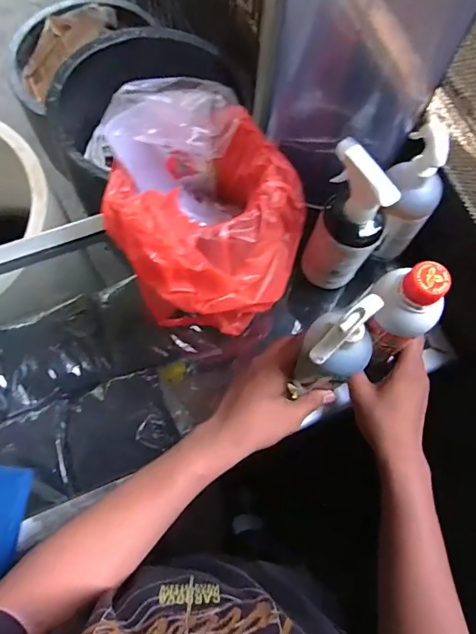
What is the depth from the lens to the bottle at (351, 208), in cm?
50.6
